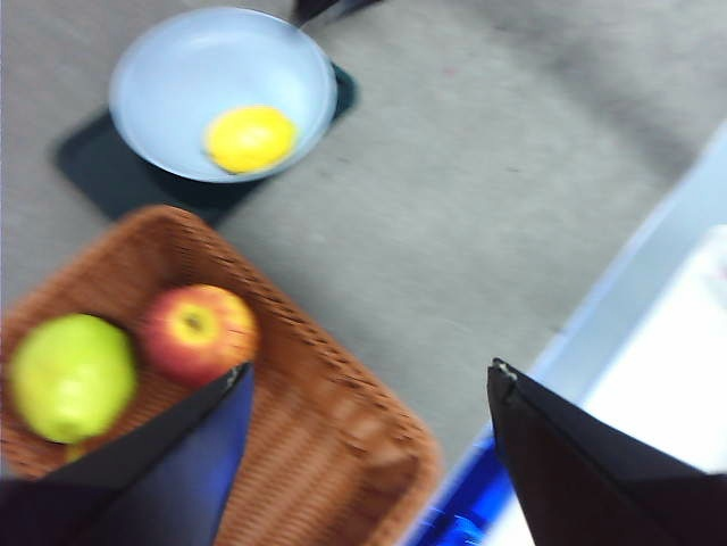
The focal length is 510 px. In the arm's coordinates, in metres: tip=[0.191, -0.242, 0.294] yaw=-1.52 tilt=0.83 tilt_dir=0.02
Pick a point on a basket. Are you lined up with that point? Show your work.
Basket: at (331, 454)
Spot straight below the gripper: (364, 481)
Error right in the image: about -0.025 m
Error up in the image: about 0.019 m
Image right, in the arm's axes = (cos(yaw), sin(yaw)) = (cos(-1.52), sin(-1.52)) = (0.051, -0.999)
Image up, in the arm's axes = (-sin(yaw), cos(yaw)) = (0.999, 0.051)
Move = error right * image right + error up * image up = -0.025 * (0.051, -0.999) + 0.019 * (0.999, 0.051) = (0.018, 0.026) m
New position = tip + move = (0.191, -0.242) + (0.018, 0.026) = (0.209, -0.216) m
Distance to move = sqrt(0.018^2 + 0.026^2) = 0.032 m
Lined up (within 0.02 m)? 0.032 >= 0.02, so no
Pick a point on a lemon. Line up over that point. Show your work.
Lemon: at (250, 137)
Spot straight below the gripper: (364, 481)
Error right in the image: about -0.096 m
Error up in the image: about 0.270 m
Image right, in the arm's axes = (cos(yaw), sin(yaw)) = (cos(-1.52), sin(-1.52)) = (0.051, -0.999)
Image up, in the arm's axes = (-sin(yaw), cos(yaw)) = (0.999, 0.051)
Move = error right * image right + error up * image up = -0.096 * (0.051, -0.999) + 0.270 * (0.999, 0.051) = (0.265, 0.110) m
New position = tip + move = (0.191, -0.242) + (0.265, 0.110) = (0.456, -0.132) m
Distance to move = sqrt(0.265^2 + 0.110^2) = 0.287 m
Lined up before moving (within 0.02 m)? 0.287 >= 0.02, so no
